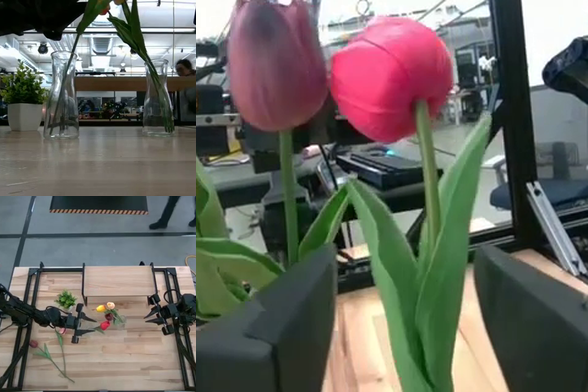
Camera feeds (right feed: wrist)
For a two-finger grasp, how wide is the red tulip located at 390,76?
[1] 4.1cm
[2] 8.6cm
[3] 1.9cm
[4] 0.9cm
[1]
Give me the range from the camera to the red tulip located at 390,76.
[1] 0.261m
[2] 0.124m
[2]
